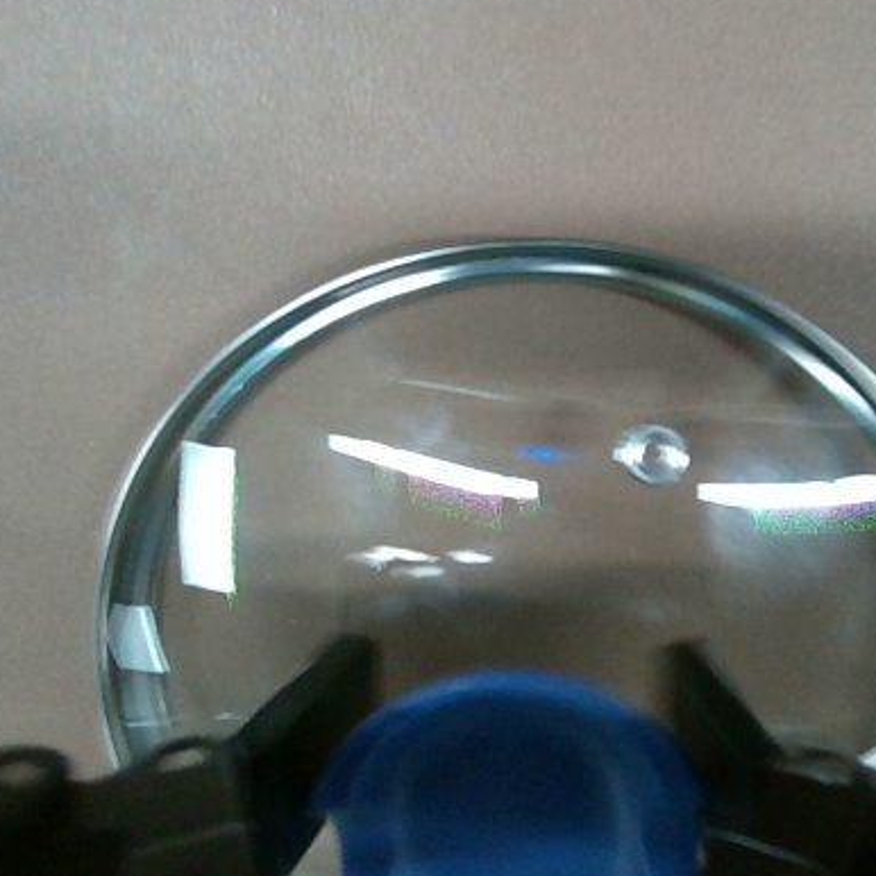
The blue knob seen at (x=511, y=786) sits 12.0 cm from the camera.
